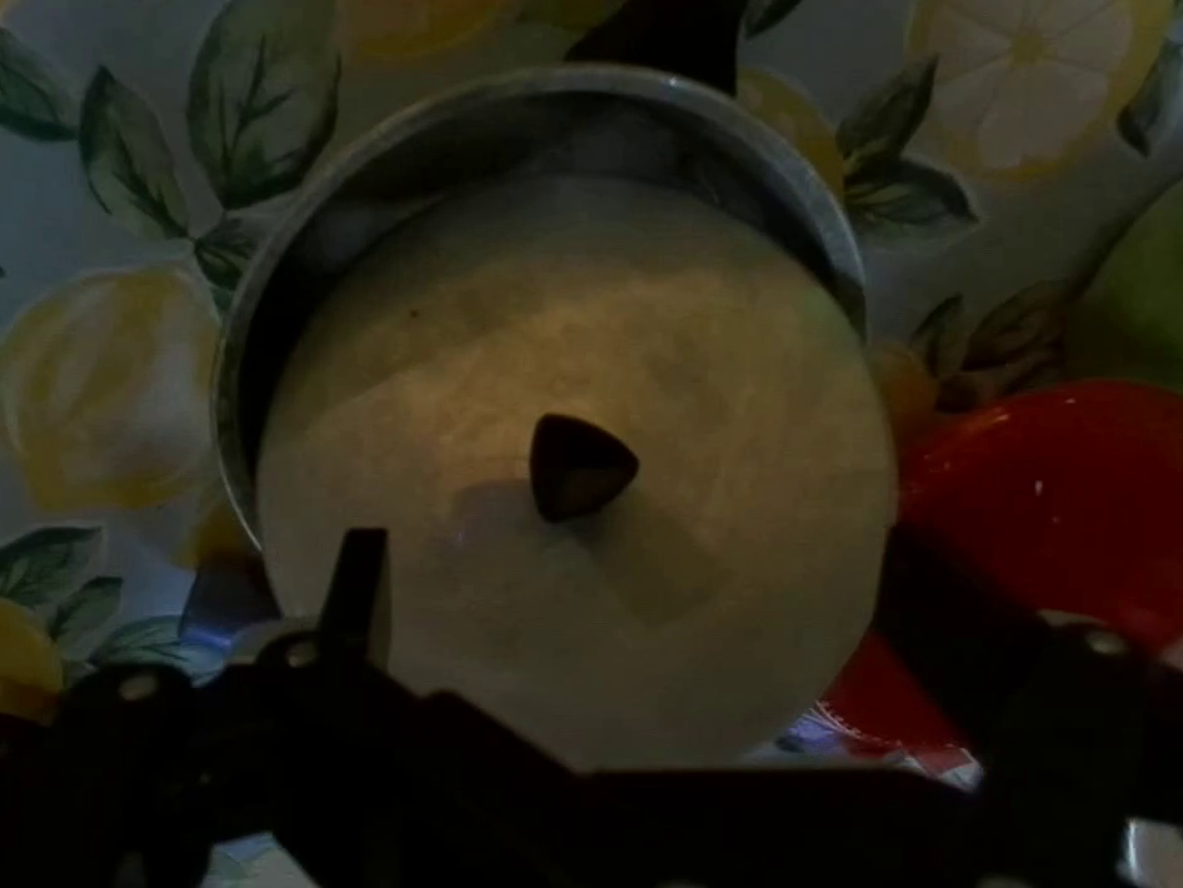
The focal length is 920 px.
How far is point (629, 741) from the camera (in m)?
0.211
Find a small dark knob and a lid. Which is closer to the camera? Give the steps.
Small dark knob: at (582, 460), depth: about 18.0 cm
Lid: at (643, 627), depth: about 21.0 cm
Depths: 18.0 < 21.0
Answer: small dark knob
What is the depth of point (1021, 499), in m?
0.319
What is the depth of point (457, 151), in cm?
21.8
